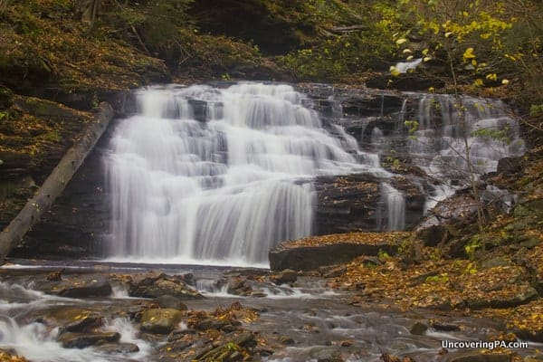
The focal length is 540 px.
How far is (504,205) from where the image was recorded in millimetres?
11578

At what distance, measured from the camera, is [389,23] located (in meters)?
24.6

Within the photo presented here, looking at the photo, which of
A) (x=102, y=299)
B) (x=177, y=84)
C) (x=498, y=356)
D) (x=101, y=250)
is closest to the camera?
(x=498, y=356)

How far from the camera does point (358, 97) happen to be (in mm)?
18438

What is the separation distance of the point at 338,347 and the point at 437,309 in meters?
2.37

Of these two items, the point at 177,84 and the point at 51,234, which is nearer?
the point at 51,234

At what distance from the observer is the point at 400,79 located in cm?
2061

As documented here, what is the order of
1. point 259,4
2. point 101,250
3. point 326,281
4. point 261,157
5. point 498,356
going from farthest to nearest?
point 259,4, point 261,157, point 101,250, point 326,281, point 498,356

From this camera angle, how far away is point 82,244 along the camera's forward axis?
1153cm

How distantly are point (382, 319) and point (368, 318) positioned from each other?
0.63ft

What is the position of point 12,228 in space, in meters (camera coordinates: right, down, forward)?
(-4.58, 0.84, 9.51)

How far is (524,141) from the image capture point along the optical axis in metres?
16.3

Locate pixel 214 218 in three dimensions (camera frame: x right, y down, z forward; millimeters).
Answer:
(-1309, 856, 12266)

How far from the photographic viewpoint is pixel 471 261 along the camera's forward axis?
909cm

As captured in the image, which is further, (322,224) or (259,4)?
(259,4)

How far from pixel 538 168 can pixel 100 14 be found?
643 inches

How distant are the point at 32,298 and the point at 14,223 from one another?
2589 mm

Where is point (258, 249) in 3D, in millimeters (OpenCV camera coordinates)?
(-290, 1510, 11898)

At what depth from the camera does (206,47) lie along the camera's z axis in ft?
72.3

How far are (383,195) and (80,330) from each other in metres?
8.14

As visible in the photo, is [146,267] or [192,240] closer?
[146,267]

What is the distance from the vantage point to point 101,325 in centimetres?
639

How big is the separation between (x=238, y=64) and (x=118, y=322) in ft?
54.9
